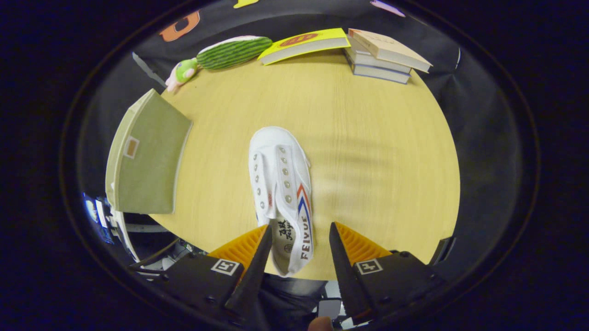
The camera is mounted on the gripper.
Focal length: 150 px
The z-distance from the camera to pixel (x=245, y=206) is 10 inches.
Given pixel (x=373, y=196) and pixel (x=180, y=140), the farther one from the lens is pixel (x=180, y=140).
In this photo, of the round wooden table located at (x=368, y=151) and pixel (x=346, y=248), the more distant one is the round wooden table located at (x=368, y=151).
A string stretched from the round wooden table located at (x=368, y=151) to pixel (x=373, y=196) would measure 3 inches.
The 3D distance between pixel (x=354, y=160) and pixel (x=327, y=104) comes to 6 inches.
The depth at pixel (x=354, y=160) is 9 inches.
